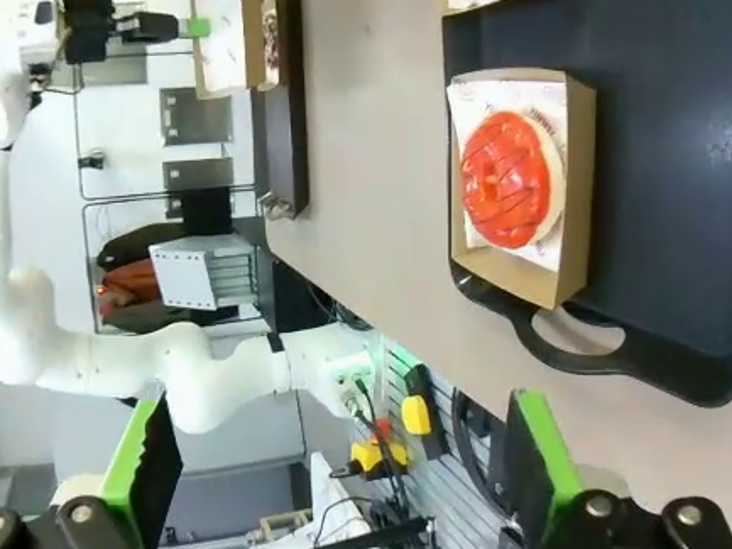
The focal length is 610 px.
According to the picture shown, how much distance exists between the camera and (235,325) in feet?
13.145

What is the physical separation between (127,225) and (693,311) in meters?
4.231

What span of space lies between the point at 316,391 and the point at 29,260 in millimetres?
3549

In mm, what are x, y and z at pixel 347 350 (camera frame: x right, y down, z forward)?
(-34, 141, 1133)

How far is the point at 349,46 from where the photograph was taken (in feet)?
2.378

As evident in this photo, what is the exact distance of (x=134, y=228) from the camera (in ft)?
13.478

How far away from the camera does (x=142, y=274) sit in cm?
397.1

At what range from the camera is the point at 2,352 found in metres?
0.844

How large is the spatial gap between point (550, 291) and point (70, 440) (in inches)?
180.60

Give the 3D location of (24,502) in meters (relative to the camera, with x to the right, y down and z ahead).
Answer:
(-2.474, 1.724, 3.818)

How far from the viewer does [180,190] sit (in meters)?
4.201

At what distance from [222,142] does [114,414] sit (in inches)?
85.31

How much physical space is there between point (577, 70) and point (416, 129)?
0.243 metres

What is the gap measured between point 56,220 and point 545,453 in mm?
4373

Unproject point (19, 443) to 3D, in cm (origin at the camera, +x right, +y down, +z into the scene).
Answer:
(-257.8, 131.4, 399.2)

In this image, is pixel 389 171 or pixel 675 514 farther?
pixel 389 171

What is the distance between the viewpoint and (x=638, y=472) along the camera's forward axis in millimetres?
362

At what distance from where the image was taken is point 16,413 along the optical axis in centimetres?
394.0

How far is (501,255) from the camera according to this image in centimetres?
42.7

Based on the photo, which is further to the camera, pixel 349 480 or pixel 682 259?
pixel 349 480

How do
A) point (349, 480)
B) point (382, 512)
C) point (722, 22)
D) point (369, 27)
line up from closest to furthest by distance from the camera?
1. point (722, 22)
2. point (369, 27)
3. point (382, 512)
4. point (349, 480)

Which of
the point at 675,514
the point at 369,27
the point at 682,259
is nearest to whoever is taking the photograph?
the point at 675,514

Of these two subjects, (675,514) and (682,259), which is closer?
(675,514)
